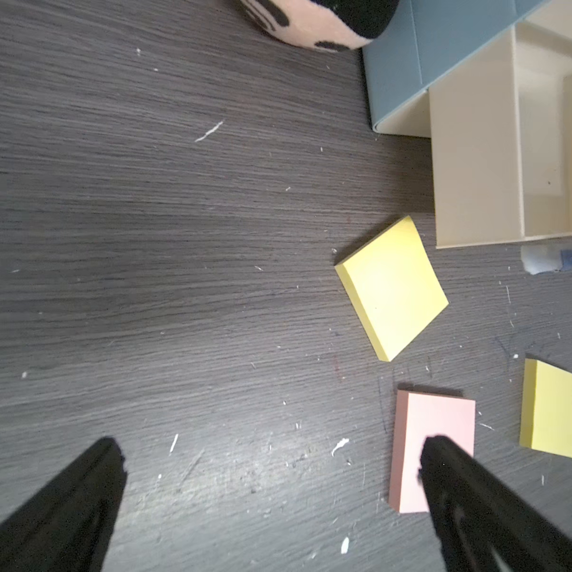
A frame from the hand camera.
Determine the left-right offset of the plush toy from the fingertips. Measure in inches. right: 1.2
How far from the tips of my gripper is the drawer seen at (539, 110)? Measure in inches. Number only. 12.8
What's the forward offset of the plush toy from the fingertips along the tool axis? Measure in inches. Number only. 6.3
